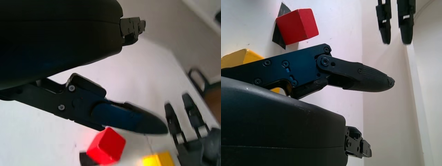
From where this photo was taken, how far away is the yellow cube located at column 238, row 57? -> 13.6 cm
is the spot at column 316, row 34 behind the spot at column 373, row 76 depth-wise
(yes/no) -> yes
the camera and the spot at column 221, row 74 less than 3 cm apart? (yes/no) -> no
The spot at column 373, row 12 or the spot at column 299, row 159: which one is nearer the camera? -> the spot at column 299, row 159
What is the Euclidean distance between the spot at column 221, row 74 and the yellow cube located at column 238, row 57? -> 8.6 cm
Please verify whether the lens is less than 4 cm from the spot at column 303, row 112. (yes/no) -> no
